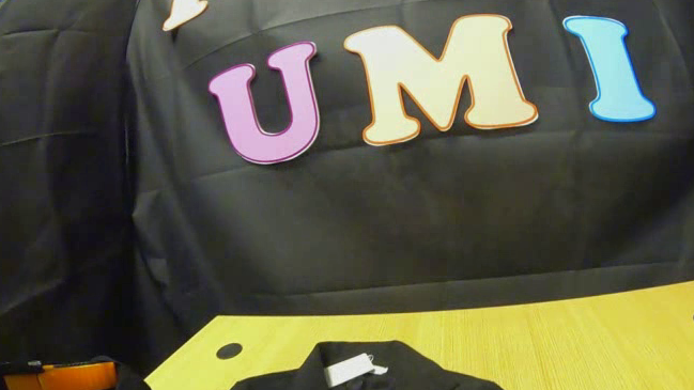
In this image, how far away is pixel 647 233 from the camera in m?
0.59

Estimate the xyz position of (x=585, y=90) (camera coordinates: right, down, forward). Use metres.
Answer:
(0.477, -0.293, 0.600)

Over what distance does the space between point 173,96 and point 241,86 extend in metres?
0.23

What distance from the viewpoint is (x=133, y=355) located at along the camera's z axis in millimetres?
789

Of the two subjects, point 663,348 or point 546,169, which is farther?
point 546,169

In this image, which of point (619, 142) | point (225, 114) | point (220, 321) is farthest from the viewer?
point (225, 114)

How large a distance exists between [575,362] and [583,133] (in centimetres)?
52.8

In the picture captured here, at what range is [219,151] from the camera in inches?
33.67

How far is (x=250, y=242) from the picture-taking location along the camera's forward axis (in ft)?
2.91

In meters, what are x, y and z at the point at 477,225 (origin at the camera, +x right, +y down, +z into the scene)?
(0.279, 0.066, 0.720)

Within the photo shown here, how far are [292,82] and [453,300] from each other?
0.69 metres

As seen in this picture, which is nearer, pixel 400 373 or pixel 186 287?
pixel 400 373

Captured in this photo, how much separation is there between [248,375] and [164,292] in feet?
1.91

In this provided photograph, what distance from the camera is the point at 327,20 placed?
0.75m

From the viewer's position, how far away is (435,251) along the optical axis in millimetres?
755

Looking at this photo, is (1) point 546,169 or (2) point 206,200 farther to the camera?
(2) point 206,200

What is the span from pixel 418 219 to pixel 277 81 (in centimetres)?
49.7

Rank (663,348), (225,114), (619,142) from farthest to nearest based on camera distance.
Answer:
1. (225,114)
2. (619,142)
3. (663,348)

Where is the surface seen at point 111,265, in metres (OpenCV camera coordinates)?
(-0.665, 0.166, 0.811)

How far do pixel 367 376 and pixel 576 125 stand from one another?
26.68 inches

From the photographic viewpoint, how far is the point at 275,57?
795 millimetres

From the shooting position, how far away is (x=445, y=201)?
2.407 ft

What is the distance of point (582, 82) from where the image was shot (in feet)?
1.97
